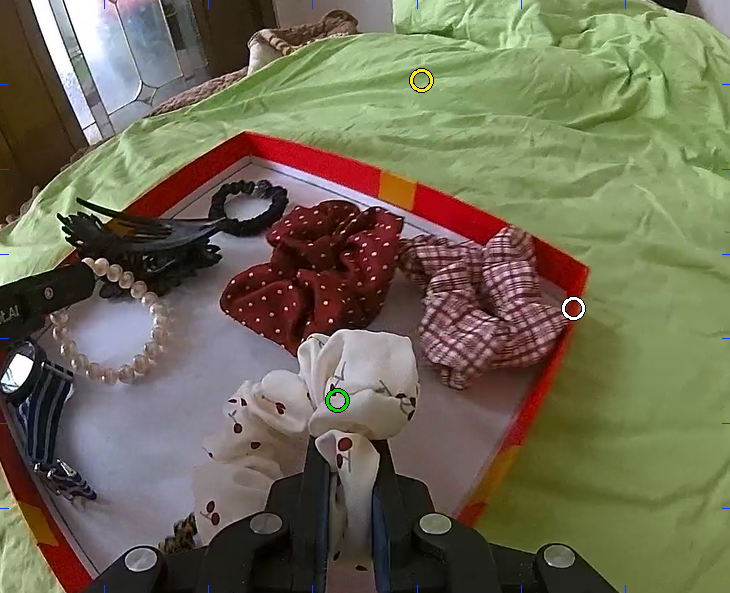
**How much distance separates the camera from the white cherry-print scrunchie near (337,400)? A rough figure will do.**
Somewhere near 107 millimeters.

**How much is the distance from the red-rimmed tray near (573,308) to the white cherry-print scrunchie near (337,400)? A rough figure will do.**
Estimated: 132 millimeters.

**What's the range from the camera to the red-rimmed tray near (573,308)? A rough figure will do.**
Somewhere near 178 millimeters.

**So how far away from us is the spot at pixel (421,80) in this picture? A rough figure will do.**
Close to 401 millimeters.

